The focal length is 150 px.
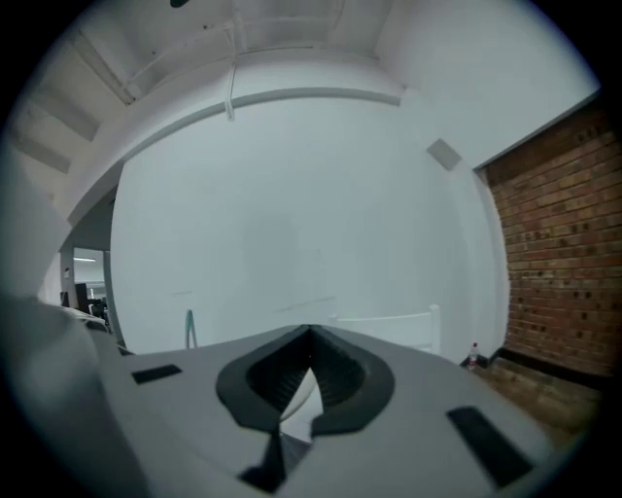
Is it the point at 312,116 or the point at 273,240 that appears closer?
the point at 273,240

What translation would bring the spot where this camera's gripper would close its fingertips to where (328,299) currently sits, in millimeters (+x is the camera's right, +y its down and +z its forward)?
(78, 139, 490)

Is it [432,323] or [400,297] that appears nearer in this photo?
[432,323]

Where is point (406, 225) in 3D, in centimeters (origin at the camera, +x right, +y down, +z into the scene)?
(47.9, -14.1, 65.9)

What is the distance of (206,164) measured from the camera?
60.4 centimetres

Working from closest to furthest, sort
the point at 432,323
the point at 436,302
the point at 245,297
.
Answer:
the point at 432,323 → the point at 245,297 → the point at 436,302

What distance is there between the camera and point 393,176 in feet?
2.238

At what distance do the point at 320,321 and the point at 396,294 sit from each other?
37.5cm

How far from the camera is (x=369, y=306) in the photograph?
607 millimetres

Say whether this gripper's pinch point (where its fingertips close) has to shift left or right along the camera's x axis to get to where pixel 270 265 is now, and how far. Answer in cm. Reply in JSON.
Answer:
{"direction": "left", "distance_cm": 16.3}

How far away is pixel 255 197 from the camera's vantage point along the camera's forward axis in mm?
611

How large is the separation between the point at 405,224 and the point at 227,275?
0.869 m

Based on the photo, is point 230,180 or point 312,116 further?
point 312,116

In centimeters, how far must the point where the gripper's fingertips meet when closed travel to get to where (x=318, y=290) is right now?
50.1

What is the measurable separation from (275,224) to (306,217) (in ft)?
0.448

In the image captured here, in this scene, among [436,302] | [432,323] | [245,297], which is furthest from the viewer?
[436,302]

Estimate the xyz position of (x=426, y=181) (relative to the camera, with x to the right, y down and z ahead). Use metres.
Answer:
(0.691, -0.434, 0.703)

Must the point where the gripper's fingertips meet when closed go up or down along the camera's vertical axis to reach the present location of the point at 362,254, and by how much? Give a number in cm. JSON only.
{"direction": "up", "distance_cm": 4.8}

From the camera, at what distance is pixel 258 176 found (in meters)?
0.621

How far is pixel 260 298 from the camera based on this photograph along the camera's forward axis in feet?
1.882

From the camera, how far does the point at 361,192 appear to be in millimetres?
655

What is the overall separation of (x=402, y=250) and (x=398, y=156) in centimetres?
57.2

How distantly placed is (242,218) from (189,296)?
43.7 cm

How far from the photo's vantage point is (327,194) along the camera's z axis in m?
0.640

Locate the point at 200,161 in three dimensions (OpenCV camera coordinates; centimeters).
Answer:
(-59.8, -49.1, 60.3)

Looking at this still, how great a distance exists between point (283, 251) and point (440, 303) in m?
0.888

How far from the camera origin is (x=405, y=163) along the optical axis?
70.2 centimetres
